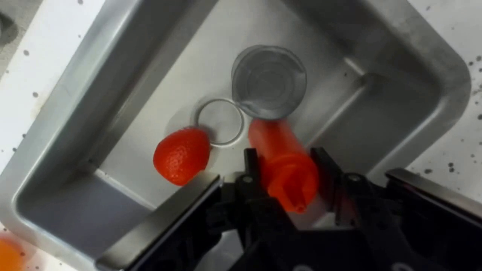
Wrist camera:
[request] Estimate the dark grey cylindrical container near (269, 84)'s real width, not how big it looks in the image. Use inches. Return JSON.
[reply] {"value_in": 1.6}
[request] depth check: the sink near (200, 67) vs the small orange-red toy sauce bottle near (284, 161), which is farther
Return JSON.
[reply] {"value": "sink"}
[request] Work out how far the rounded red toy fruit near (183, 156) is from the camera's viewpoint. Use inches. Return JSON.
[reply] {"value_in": 8.0}
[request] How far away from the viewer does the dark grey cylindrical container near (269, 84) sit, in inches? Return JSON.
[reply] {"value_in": 5.9}
